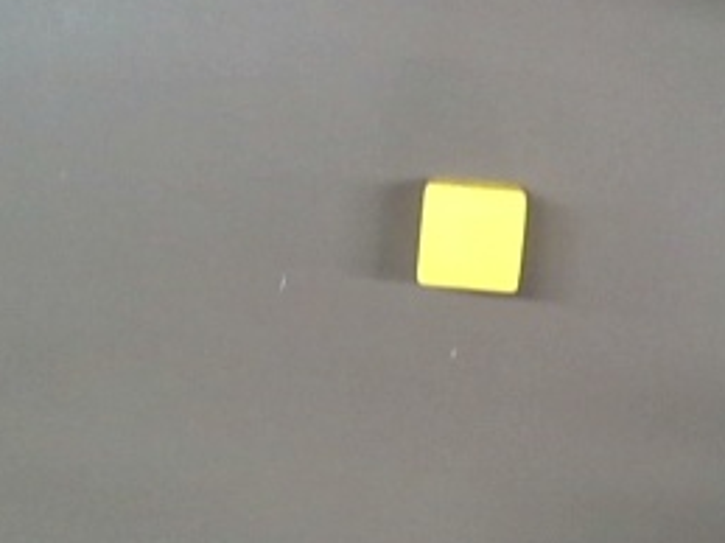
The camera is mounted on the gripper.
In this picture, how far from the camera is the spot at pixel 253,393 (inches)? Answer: Roughly 23.4 in.
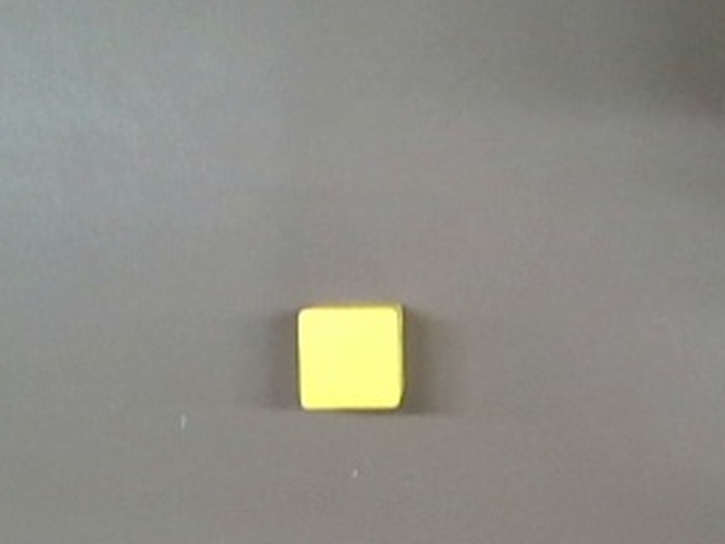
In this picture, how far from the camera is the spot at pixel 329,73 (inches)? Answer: Roughly 22.0 in.
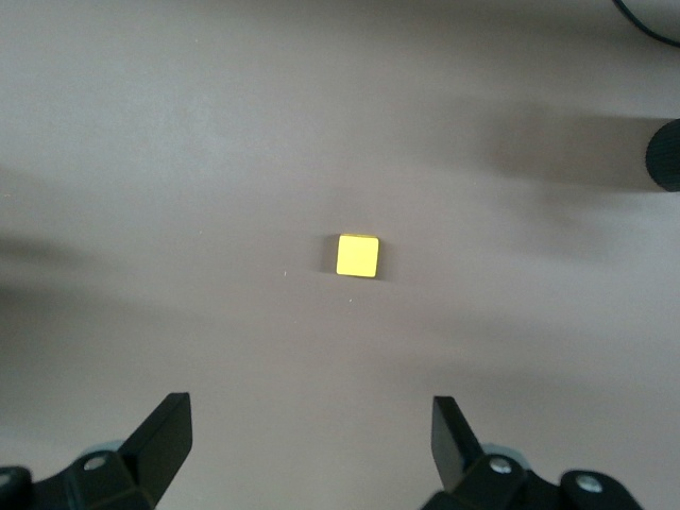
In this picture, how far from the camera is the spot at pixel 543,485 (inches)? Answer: Roughly 4.1 in.
